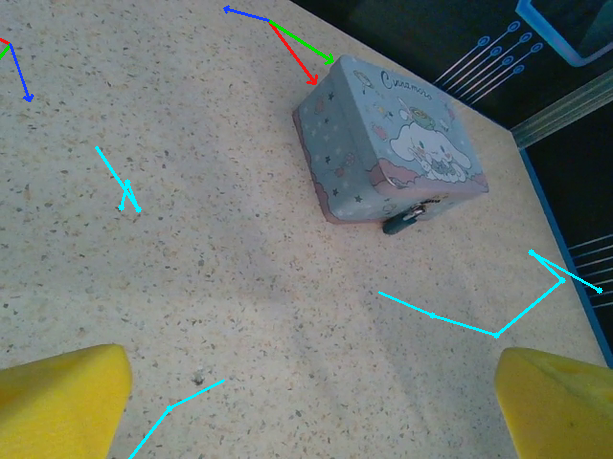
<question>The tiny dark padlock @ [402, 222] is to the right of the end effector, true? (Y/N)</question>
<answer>Y.</answer>
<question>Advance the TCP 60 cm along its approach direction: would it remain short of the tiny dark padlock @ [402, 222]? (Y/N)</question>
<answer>N.</answer>
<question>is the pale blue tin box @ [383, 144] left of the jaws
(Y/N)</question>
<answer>N.</answer>
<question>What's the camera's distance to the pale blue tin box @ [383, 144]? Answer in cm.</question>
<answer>29.5 cm.</answer>
